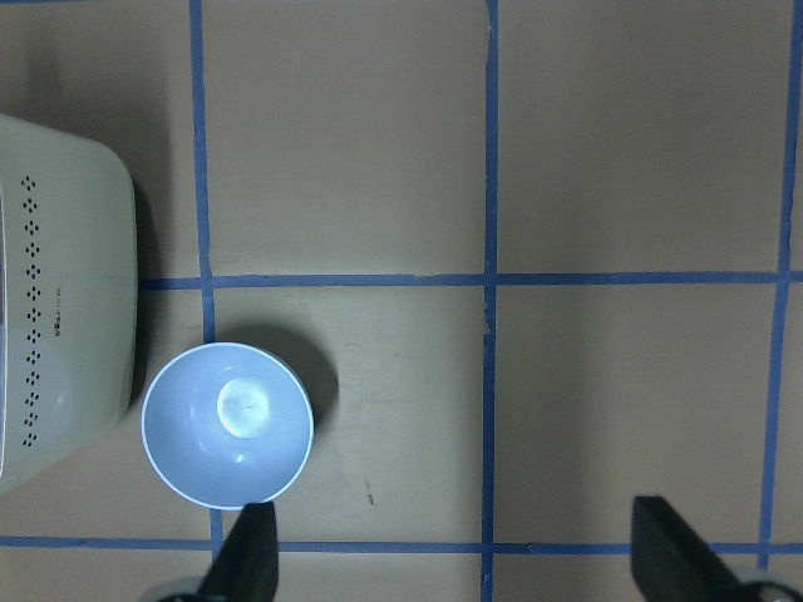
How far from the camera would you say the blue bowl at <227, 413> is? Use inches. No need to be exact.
20 inches.
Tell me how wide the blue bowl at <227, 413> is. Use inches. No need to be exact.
5 inches.
